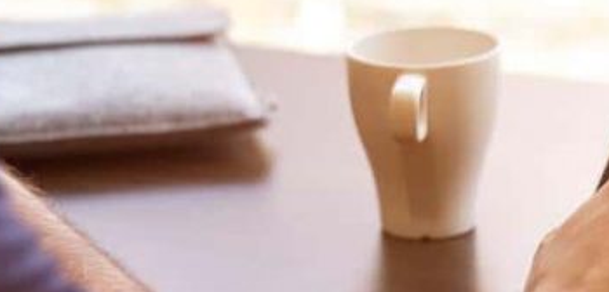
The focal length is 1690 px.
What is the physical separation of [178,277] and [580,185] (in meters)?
0.28

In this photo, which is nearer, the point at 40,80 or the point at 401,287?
the point at 401,287

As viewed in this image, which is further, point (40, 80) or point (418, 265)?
point (40, 80)

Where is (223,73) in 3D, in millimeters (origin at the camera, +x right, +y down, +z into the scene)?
(-59, -53, 1234)

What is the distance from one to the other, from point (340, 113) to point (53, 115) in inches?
8.4

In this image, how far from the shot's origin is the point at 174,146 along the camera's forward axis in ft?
3.96

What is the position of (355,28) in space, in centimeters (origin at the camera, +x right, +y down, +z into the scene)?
(8, -18, 264)

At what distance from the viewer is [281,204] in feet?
3.67

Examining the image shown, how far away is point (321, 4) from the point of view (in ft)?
8.80

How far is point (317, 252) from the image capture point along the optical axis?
3.44ft

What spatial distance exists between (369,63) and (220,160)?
210 mm

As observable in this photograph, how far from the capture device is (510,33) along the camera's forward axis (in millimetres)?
2559

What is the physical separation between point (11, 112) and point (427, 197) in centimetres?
33

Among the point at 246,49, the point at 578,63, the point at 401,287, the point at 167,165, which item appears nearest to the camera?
the point at 401,287

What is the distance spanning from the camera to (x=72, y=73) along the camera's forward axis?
4.06ft

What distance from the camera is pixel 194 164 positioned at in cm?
119

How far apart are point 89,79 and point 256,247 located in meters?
0.24

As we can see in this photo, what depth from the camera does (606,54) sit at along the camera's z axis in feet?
8.26

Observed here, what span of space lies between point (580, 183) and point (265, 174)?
0.22 meters

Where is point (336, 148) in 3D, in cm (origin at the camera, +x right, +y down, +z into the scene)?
(2, 0, 120)

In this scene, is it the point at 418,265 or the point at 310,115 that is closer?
the point at 418,265

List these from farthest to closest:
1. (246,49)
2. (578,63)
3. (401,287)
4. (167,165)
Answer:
(578,63)
(246,49)
(167,165)
(401,287)

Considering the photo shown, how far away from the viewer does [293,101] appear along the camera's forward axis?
50.7 inches
